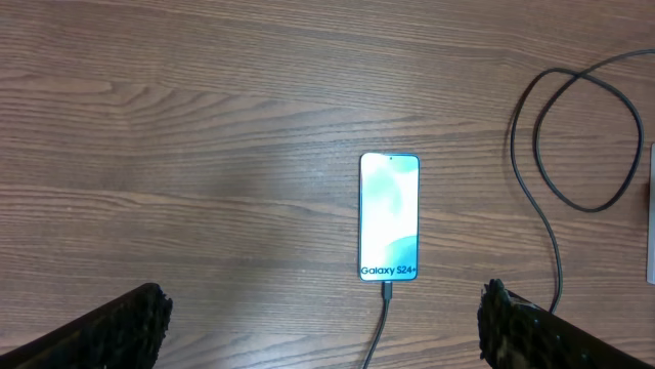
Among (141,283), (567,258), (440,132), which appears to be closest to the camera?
(141,283)

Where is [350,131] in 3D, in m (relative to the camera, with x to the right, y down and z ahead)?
(0.027, -0.066, 0.416)

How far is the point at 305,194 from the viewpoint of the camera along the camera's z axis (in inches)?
16.05

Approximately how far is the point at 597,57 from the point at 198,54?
21.27 inches

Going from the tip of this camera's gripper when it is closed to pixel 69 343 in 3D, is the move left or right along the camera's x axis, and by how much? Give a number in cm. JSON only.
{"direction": "left", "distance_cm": 4.9}

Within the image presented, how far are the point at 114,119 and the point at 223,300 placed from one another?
0.24 m

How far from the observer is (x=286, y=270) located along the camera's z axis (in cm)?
40.5

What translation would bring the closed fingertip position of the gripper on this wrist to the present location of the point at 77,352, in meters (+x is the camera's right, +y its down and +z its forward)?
(-0.048, -0.001, -0.031)

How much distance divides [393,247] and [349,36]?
0.27 m

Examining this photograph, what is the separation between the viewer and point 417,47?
1.403ft

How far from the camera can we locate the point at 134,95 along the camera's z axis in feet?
1.25

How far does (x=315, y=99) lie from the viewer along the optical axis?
1.343 ft

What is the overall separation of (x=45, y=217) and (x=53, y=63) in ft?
0.57

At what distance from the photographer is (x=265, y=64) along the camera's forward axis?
1.314ft

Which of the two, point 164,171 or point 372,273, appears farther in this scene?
point 372,273

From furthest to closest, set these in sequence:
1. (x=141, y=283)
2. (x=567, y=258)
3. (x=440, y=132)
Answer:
(x=567, y=258) → (x=440, y=132) → (x=141, y=283)

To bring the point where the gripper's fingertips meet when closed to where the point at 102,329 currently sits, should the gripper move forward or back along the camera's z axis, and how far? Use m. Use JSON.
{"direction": "back", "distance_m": 0.025}

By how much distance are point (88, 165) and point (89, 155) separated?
0.01 meters

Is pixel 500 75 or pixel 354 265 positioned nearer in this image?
pixel 354 265

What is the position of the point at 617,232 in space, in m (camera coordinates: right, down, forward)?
(0.415, 0.067, 0.472)

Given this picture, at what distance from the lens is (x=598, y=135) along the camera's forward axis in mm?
467

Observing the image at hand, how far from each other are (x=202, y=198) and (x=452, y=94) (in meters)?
0.34

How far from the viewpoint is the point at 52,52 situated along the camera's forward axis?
1.207 feet

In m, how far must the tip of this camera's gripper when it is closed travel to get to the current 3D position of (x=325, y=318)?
0.34

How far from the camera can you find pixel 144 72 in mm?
381

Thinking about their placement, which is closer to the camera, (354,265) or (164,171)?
(164,171)

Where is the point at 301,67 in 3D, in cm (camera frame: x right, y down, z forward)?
(-3.3, -14.4, 40.7)
